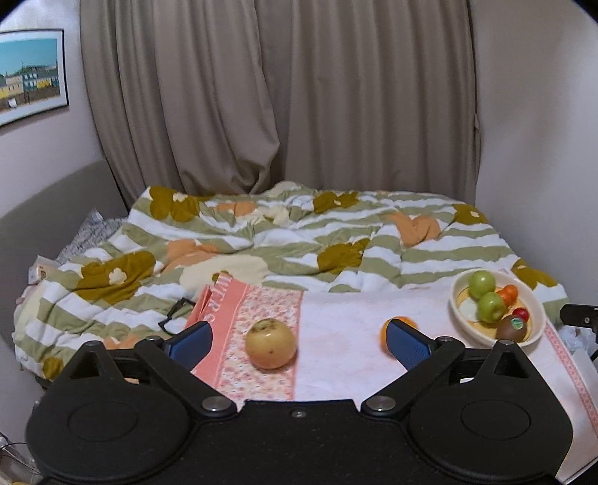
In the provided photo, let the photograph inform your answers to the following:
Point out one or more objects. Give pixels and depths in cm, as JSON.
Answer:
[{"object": "towel", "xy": [336, 347], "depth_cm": 41.2}, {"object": "rumpled striped flower quilt", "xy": [261, 238], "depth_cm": 106.1}, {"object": "yellow apple", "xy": [270, 343], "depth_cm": 36.3}]

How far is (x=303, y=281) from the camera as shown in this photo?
2.808 ft

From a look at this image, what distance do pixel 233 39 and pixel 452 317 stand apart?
1436mm

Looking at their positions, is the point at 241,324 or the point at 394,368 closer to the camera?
the point at 394,368

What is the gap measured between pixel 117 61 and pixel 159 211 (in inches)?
40.28

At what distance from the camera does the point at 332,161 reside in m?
1.489

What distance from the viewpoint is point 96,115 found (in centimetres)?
116.0

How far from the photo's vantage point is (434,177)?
1.491m

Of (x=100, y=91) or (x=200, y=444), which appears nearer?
(x=200, y=444)

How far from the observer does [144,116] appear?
1.248 metres

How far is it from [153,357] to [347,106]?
149.9 cm

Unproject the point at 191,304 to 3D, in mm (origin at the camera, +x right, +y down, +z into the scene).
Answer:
(-330, 138, 808)

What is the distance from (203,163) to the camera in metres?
1.381

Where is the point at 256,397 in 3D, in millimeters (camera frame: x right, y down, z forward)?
(-58, 187, 347)

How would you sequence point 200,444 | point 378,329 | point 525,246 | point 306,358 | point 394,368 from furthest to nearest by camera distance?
point 525,246, point 378,329, point 306,358, point 394,368, point 200,444

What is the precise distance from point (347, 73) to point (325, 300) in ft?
4.067

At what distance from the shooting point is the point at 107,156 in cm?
131.4

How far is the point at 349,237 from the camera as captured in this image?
3.380 feet
